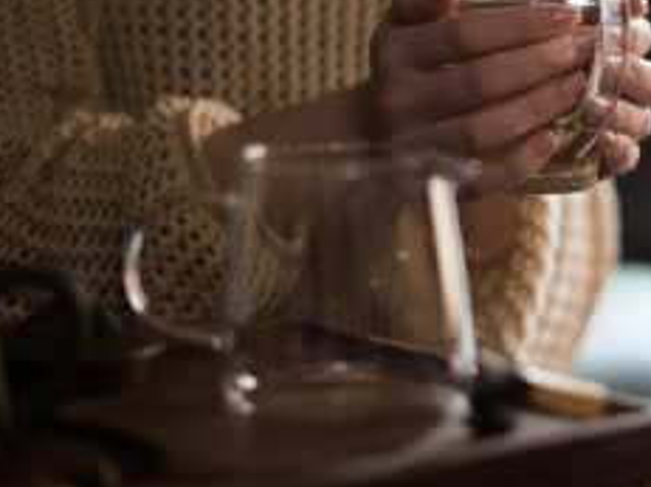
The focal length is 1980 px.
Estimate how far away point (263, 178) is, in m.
0.723
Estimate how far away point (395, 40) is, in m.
0.973
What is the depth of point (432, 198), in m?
0.725
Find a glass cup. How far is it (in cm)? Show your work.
Pixel: (333, 282)
Opposite edges: (125, 271), (466, 291)
Size in the image = √((466 − 125)² + (291 − 271)²) = 342 px
Actual size ≈ 12.5 cm
Distance from the camera = focal length × actual size ÷ size in the image = 1980 × 12.5 ÷ 342 = 72.4 cm
